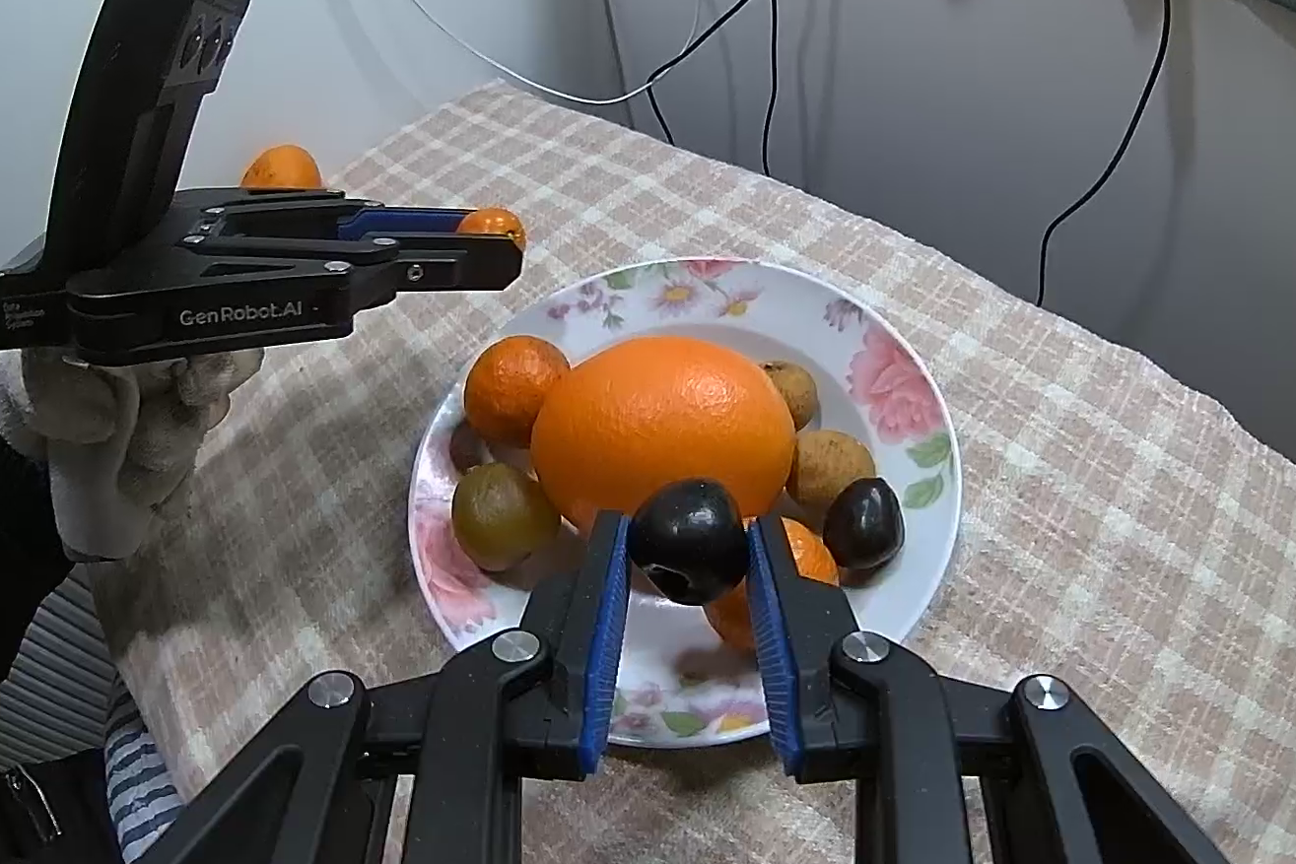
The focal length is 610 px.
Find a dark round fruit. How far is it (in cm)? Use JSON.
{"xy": [685, 536], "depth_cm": 11.0}
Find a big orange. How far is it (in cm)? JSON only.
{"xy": [657, 411], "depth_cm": 15.7}
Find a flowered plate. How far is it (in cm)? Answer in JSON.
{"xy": [685, 692], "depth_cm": 14.8}
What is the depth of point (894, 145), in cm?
42.3
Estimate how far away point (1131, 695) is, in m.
0.140
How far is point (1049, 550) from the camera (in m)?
0.179
